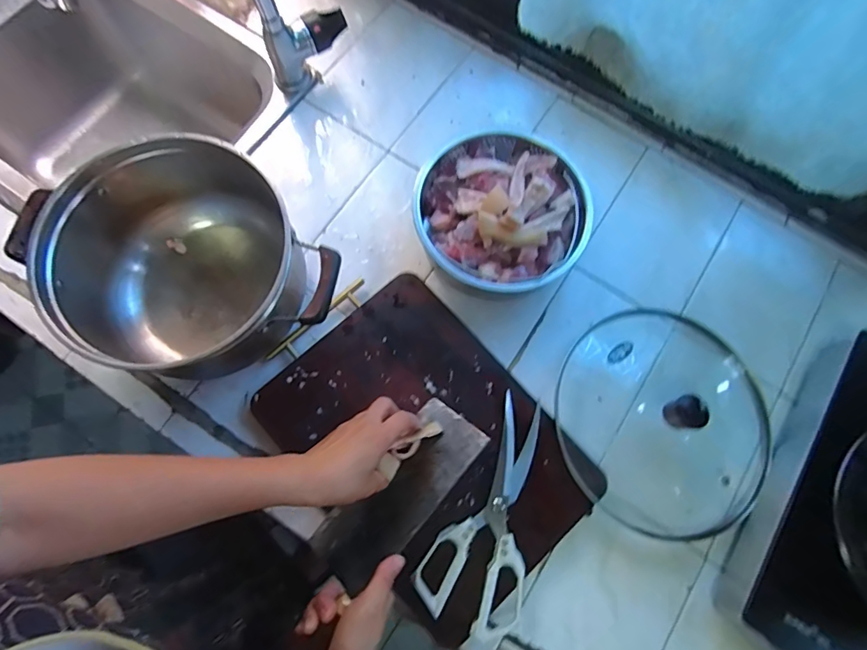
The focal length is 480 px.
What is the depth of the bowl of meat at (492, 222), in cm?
60.5
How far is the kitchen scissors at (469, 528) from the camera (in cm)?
52.0
